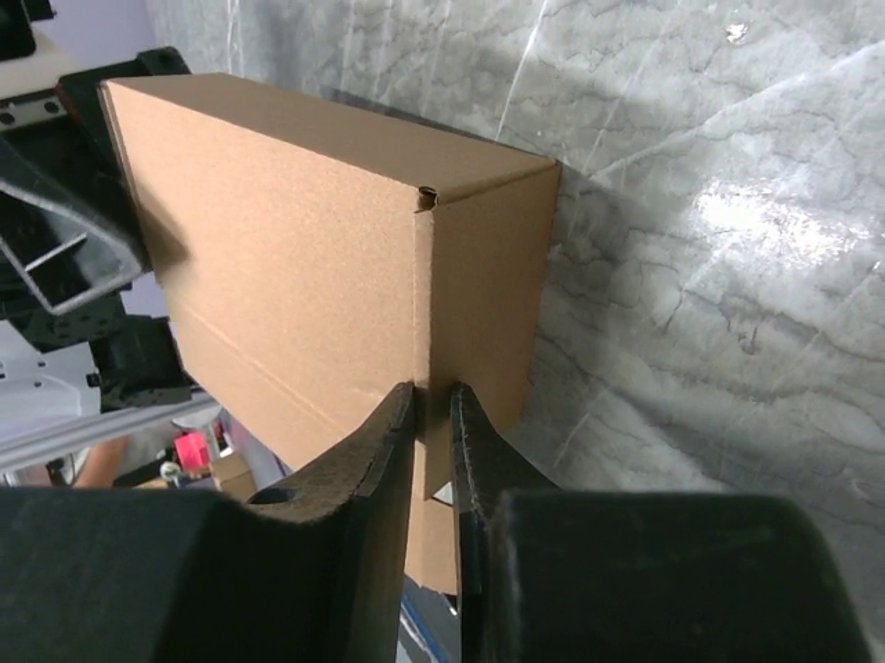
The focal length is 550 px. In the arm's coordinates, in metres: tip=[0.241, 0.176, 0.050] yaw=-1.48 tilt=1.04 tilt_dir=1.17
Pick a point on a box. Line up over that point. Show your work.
Box: at (346, 252)
Going straight down, the gripper lands at: (505, 370)
Gap right in the image ≈ -0.020 m
Gap up in the image ≈ 0.038 m
Image right, in the arm's axes = (cos(yaw), sin(yaw)) = (cos(-1.48), sin(-1.48)) = (0.091, -0.996)
Image up, in the arm's axes = (-sin(yaw), cos(yaw)) = (0.996, 0.091)
Move = gap right × image right + gap up × image up = -0.020 × (0.091, -0.996) + 0.038 × (0.996, 0.091) = (0.036, 0.023) m
New position = tip + move = (0.241, 0.176) + (0.036, 0.023) = (0.277, 0.199) m
Distance to move = √(0.036² + 0.023²) = 0.043 m
Lined up before moving (within 0.02 m)? 0.043 ≥ 0.02, so no
